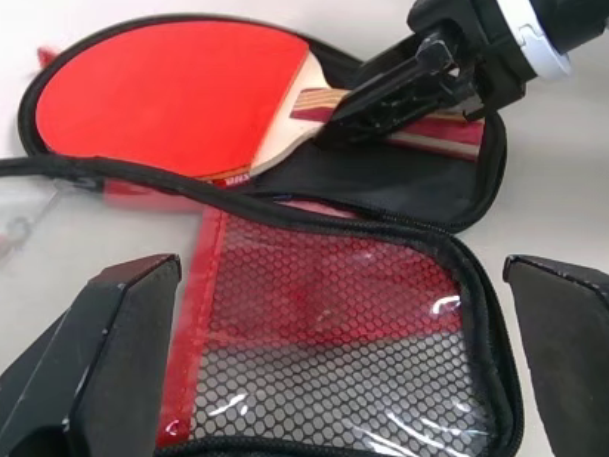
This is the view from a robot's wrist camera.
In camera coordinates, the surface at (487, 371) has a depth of 201 mm.
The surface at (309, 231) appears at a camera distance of 252 mm.
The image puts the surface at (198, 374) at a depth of 198 mm.
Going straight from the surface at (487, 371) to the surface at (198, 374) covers 99 mm.
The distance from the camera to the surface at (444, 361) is 208 mm.
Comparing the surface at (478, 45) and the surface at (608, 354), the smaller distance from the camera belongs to the surface at (608, 354).
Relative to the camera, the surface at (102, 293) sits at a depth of 77 mm.
